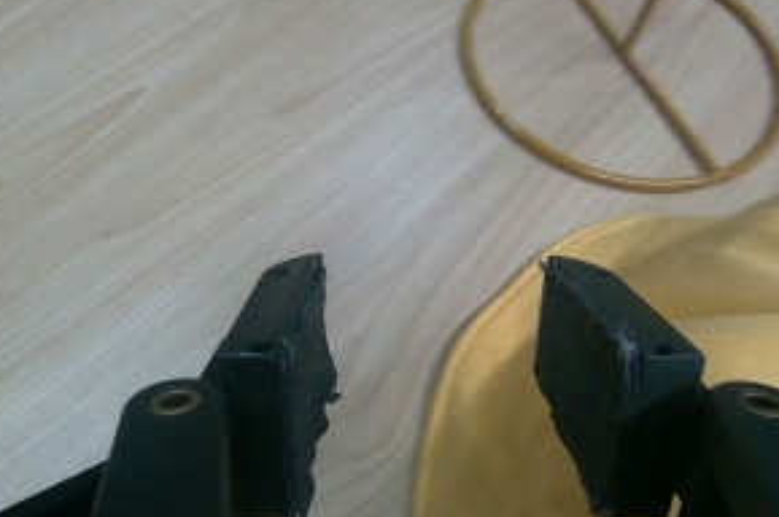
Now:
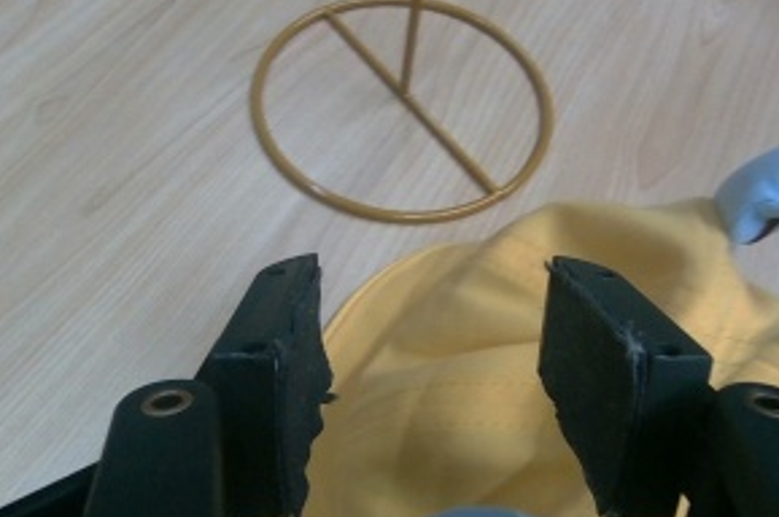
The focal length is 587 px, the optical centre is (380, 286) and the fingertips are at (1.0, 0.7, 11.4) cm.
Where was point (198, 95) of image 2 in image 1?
[406, 17]
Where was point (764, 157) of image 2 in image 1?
out of view
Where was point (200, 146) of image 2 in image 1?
[403, 68]
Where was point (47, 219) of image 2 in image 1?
[242, 112]
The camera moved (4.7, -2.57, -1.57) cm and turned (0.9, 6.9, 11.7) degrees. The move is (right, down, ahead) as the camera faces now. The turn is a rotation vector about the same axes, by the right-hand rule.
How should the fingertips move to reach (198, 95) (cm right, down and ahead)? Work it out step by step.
Same point in image 1: (406, 17)
Lens distortion: small
Without the rotation = (406, 17) rotated by (-0.9, -6.9, -11.7) degrees = (281, 34)
Parallax in x = 281 - 198 = 83 px
Pixels from centre = 281 - 380 = -99 px
Depth = (focal length · move right - pixels from centre · move ahead) / parallax = (587 · 4.7 - (-99) · (-1.57)) / 83 = (2758.9 - 155.43) / 83 = 2603.47 / 83 = 31.4 cm
Right of the camera = (x - centre x) · depth / focal length = (198 - 380) · 31.4 / 587 = -9.7 cm
Down from the camera = (y - centre y) · depth / focal length = (95 - 286) · 31.4 / 587 = -10.2 cm
Offset = (right, down, depth) - fingertips = (-9.7, -10.2, 31.4) - (1.0, 0.7, 11.4) = (-10.7, -10.9, 20.0) cm
Between the fingers? no
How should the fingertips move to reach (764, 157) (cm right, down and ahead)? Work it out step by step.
Same point in image 1: out of view, so can't triangulate
Depth by eye ≈ 13.2 cm
Right of the camera = (x - centre x) · depth / focal length = (764 - 380) · 13.2 / 587 = 8.6 cm
Down from the camera = (y - centre y) · depth / focal length = (157 - 286) · 13.2 / 587 = -2.9 cm
Offset = (right, down, depth) - fingertips = (8.6, -2.9, 13.2) - (1.0, 0.7, 11.4) = (7.6, -3.6, 1.8) cm
Between the fingers? no
